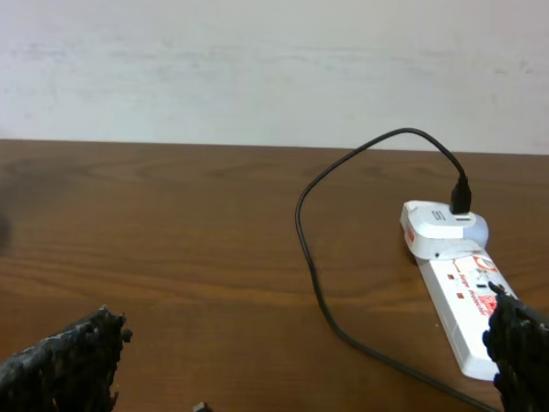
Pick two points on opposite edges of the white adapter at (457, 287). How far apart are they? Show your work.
True size ~ 6.1 cm
Edge pixels: (432, 298), (498, 270)
Size in pixels = sqrt((498 - 432)**2 + (298 - 270)**2) = 72 px
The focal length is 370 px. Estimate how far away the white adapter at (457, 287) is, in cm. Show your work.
Distance = focal length * true size / size in pixels = 370 * 6.1 / 72 = 31.3 cm
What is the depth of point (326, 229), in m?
0.414
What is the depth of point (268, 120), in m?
0.581
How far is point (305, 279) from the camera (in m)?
0.346
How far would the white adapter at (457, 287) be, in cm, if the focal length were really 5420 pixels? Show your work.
Distance = focal length * true size / size in pixels = 5420 * 6.1 / 72 = 459.2 cm
